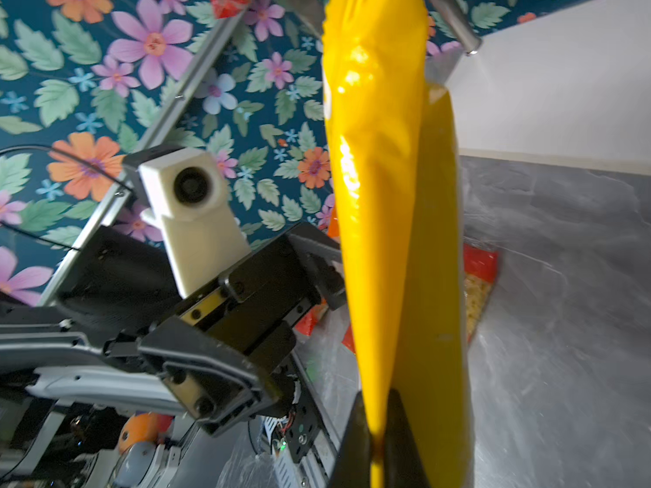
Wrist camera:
[INFO] the spot at (376, 379) distance to camera: 6.7 centimetres
[INFO] distance from camera to the spot at (544, 219): 29.9 centimetres
[INFO] depth at the spot at (272, 19): 67.4 centimetres
[INFO] the spot at (39, 338) distance to camera: 32.8 centimetres
[INFO] the spot at (298, 206) camera depth: 80.5 centimetres
[INFO] which farther the spot at (602, 417) vs the spot at (357, 295): the spot at (602, 417)
